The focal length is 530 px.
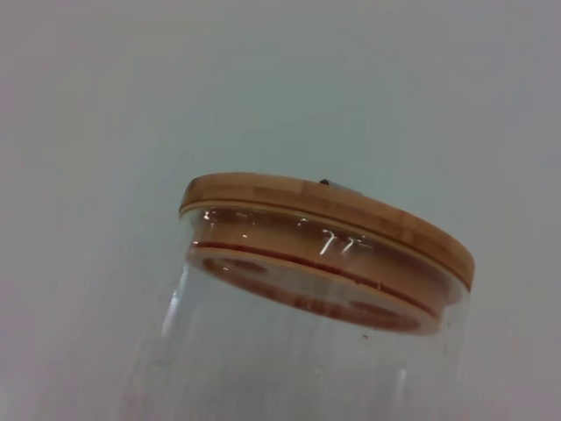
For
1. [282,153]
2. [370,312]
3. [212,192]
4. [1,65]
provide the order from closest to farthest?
[212,192] < [370,312] < [282,153] < [1,65]

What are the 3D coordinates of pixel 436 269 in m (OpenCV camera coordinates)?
(0.063, 0.024, 0.223)

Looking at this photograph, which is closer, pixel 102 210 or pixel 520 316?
pixel 520 316

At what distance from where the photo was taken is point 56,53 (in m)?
0.630

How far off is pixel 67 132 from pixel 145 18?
155mm

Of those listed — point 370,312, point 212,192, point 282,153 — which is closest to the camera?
point 212,192

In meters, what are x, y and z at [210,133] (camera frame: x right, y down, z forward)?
(-0.074, -0.077, 0.521)

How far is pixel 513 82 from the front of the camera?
42.3 cm

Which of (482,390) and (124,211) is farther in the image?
(124,211)

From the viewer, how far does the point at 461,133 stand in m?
0.422

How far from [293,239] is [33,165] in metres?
0.468

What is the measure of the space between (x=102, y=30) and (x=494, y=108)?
1.455ft

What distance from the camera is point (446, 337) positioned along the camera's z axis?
36.5cm

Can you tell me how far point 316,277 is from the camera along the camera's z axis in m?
0.224

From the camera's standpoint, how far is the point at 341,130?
1.523 feet

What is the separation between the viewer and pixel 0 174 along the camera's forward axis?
599 mm

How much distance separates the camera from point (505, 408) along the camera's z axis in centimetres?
33.8

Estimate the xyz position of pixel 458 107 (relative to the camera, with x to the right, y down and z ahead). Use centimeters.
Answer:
(13.9, -8.5, 43.2)

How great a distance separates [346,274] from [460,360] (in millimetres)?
185

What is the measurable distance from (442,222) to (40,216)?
0.409m

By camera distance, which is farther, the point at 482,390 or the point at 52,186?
the point at 52,186

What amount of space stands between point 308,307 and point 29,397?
1.050 feet

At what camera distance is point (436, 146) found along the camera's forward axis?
1.397 feet
